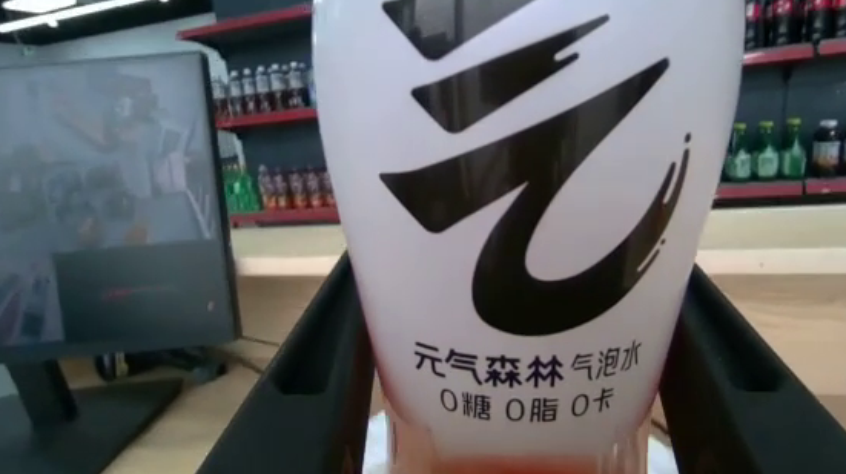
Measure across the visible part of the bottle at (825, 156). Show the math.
True size ≈ 18.3 cm
Edges: (824, 177), (828, 120)
Apparent size = √((828 − 824)² + (177 − 120)²) = 57 px
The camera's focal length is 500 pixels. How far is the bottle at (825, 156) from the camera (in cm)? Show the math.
Depth = focal length × true size ÷ apparent size = 500 × 18.3 ÷ 57 = 160.5 cm
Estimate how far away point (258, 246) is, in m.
0.549
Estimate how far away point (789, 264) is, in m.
0.356
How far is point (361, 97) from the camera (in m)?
0.064
